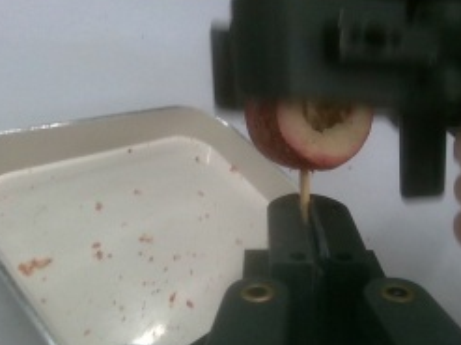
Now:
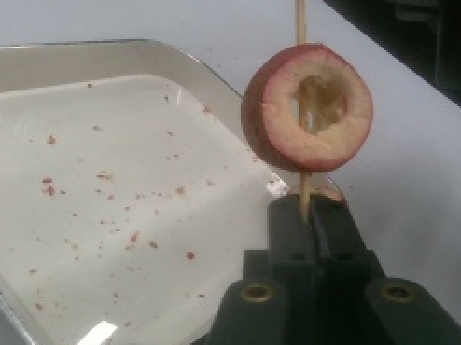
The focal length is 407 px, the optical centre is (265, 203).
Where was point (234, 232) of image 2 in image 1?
hidden
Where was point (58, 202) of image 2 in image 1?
[106, 265]
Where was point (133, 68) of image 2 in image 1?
[167, 132]
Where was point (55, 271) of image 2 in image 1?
[105, 331]
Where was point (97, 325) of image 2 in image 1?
out of view
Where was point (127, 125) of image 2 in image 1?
[164, 188]
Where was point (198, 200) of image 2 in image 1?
[228, 259]
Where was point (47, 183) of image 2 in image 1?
[96, 248]
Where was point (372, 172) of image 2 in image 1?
[387, 223]
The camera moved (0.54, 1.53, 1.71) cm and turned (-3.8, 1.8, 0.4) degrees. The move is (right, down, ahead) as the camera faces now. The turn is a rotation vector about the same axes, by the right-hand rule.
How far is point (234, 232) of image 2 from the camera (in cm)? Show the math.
Same point in image 1: hidden, so can't triangulate
Depth ≈ 17.6 cm
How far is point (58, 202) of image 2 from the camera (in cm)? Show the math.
Same point in image 1: (106, 265)
Lens distortion: small
Corrected for the turn = (106, 265) rotated by (3.8, -1.8, -0.4) degrees = (93, 239)
Parallax in y = 239 - 202 = 37 px
Pixels from centre = 239 - 203 = 36 px
Depth = (focal length · move down - pixels from centre · move ahead) / parallax = (407 · 1.53 - 36 · 1.71) / 37 = (622.71 - 61.56) / 37 = 561.15 / 37 = 15.2 cm
